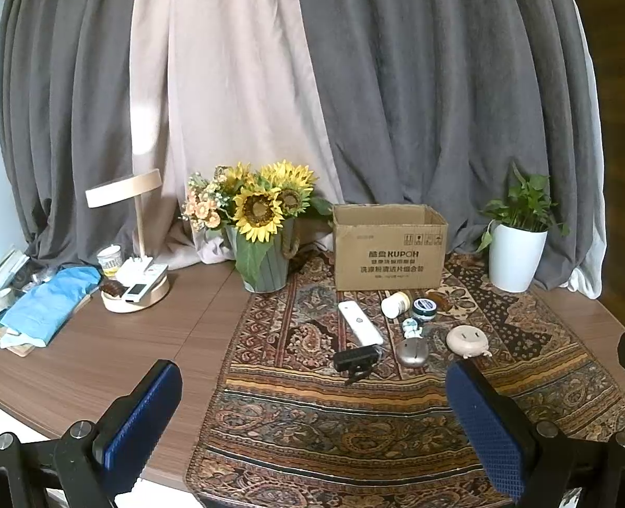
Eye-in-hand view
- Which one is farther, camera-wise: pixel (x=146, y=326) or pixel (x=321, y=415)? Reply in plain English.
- That's pixel (x=146, y=326).
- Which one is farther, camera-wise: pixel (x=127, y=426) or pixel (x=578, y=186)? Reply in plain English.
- That's pixel (x=578, y=186).
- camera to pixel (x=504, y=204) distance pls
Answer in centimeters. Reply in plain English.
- Somewhere near 57.9cm.
